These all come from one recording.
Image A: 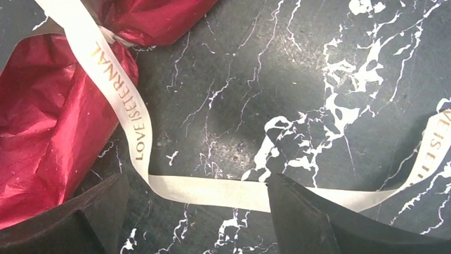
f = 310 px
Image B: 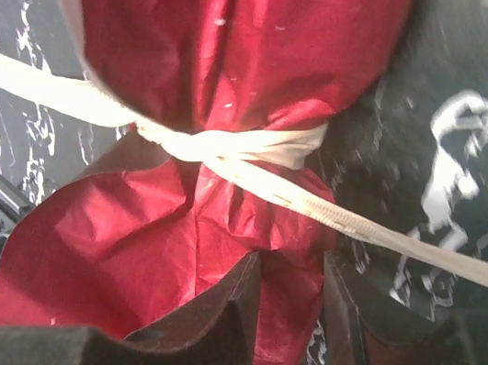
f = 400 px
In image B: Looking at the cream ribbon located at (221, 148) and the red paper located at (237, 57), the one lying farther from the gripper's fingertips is the red paper.
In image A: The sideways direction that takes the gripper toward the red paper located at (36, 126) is left.
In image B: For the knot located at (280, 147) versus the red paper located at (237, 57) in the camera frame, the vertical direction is down.
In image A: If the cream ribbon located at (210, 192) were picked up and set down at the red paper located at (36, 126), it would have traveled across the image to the left.
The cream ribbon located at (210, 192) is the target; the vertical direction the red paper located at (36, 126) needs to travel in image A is down.
